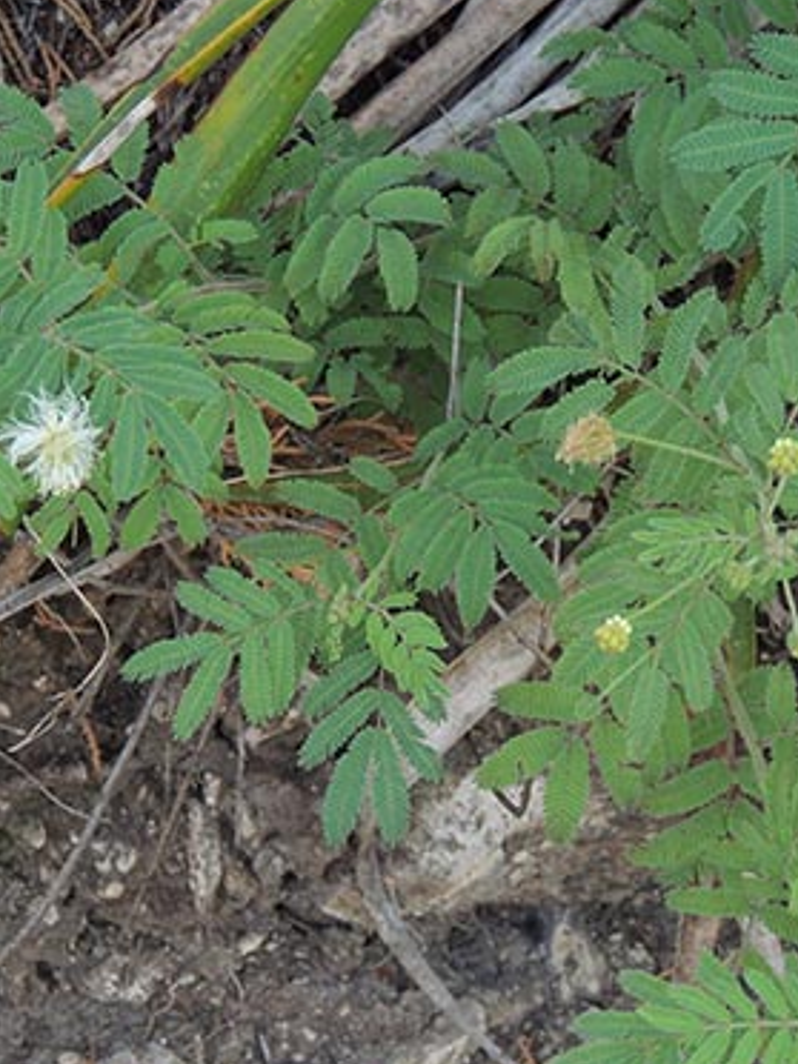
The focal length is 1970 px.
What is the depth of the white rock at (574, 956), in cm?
228.3
